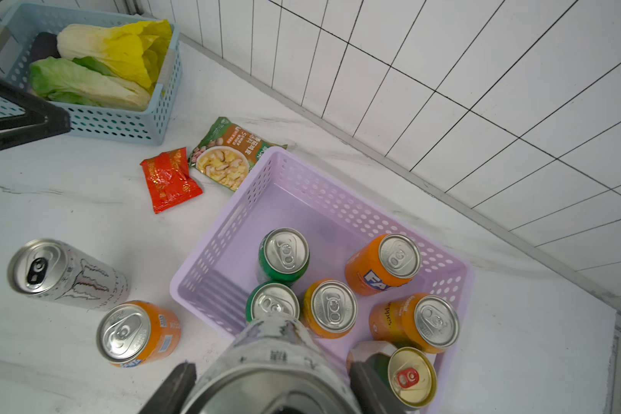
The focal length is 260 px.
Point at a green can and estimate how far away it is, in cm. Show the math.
Position in the image: (283, 247)
Edges: (278, 281), (289, 228)
Apparent size = sqrt((289 - 278)^2 + (281 - 228)^2) = 54 px
True size: about 6.3 cm
Depth = focal length * true size / apparent size = 260 * 6.3 / 54 = 30.3 cm
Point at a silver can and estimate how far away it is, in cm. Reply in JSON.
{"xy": [53, 272], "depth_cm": 25.0}
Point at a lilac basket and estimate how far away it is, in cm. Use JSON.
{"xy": [286, 196], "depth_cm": 47.1}
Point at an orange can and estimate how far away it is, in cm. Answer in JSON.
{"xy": [383, 266], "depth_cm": 31.6}
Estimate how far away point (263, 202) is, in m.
0.46
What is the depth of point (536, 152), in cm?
38.1
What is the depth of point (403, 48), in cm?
40.4
